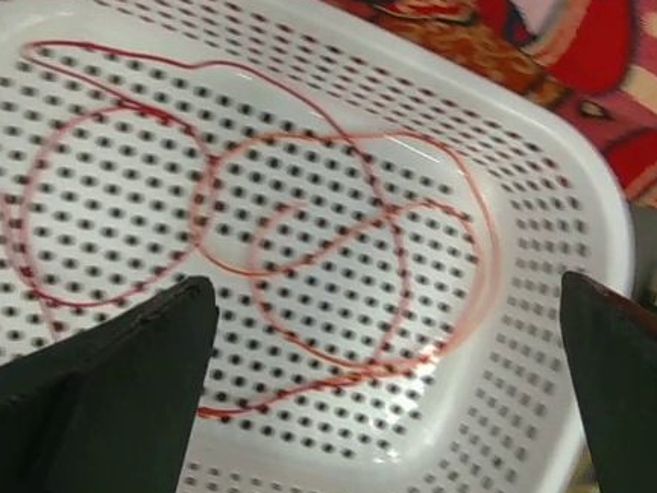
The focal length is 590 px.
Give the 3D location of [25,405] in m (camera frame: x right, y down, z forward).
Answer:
(-0.037, 0.019, 0.077)

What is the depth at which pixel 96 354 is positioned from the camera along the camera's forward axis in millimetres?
98

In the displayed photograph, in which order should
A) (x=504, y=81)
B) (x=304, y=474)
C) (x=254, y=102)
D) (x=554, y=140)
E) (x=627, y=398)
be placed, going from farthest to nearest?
(x=304, y=474)
(x=254, y=102)
(x=504, y=81)
(x=554, y=140)
(x=627, y=398)

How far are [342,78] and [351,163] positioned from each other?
5.4 centimetres

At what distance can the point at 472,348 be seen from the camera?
34.3 cm

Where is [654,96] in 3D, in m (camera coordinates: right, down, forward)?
(0.131, -0.060, 0.224)

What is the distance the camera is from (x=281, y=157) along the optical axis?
32.2 cm

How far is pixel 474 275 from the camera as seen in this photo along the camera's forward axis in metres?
0.341

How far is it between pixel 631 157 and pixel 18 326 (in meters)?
0.334

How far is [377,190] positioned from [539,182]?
88 millimetres

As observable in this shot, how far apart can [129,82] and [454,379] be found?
24.2cm

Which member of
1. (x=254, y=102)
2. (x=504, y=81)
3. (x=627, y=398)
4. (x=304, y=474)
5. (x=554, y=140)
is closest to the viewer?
(x=627, y=398)

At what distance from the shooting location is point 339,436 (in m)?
0.341

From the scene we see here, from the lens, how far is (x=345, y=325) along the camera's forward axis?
33.5 centimetres

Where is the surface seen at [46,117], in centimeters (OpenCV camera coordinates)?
(-14.1, -6.5, 30.6)

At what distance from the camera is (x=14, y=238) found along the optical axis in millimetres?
310

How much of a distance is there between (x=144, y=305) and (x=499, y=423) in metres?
0.240

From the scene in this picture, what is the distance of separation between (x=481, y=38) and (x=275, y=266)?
16.0 centimetres

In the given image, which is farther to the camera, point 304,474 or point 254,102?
point 304,474

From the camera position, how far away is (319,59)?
0.901 ft

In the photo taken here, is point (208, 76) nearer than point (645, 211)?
Yes

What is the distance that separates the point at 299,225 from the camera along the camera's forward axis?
327 millimetres

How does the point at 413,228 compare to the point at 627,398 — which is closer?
the point at 627,398
